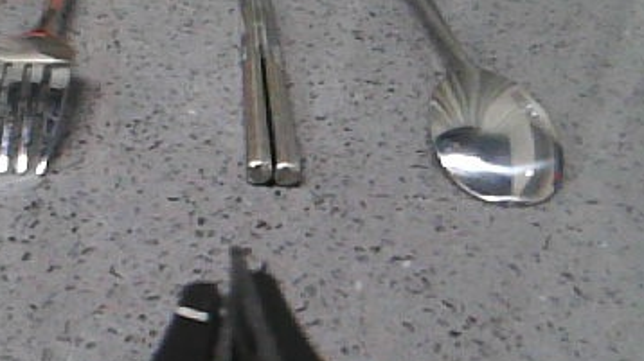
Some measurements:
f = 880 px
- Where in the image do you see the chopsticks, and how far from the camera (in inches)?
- (263, 56), 10.9 inches
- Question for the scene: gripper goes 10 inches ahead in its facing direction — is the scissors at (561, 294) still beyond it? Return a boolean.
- I don't see any scissors in this image.
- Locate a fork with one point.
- (38, 56)
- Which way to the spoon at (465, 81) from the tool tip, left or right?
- That's right.
